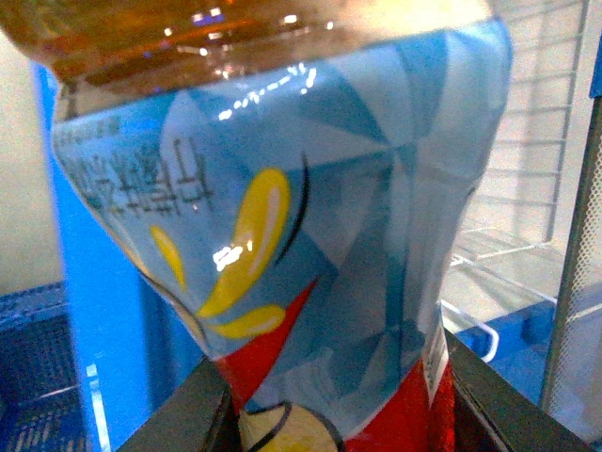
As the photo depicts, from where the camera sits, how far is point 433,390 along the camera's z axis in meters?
0.072

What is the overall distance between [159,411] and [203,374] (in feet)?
0.035

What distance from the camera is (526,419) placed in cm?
6.3

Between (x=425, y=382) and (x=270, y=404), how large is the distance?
0.096 feet

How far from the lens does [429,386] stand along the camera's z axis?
0.071 m

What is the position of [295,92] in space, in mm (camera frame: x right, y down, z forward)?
(-1, -18, 50)

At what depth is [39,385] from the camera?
0.647m

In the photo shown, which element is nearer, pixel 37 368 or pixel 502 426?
pixel 502 426

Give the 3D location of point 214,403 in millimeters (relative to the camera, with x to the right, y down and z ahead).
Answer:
(-15, 31, 67)

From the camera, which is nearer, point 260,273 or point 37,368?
point 260,273

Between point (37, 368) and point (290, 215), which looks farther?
point (37, 368)

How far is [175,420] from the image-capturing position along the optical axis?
0.208ft

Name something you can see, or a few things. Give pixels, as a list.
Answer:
- drink [310,236]

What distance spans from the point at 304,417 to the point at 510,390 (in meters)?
0.039

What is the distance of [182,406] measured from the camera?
67mm

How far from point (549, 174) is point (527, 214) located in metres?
0.060

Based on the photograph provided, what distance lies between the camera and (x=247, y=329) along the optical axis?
0.204 feet

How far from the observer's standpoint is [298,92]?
0.050m
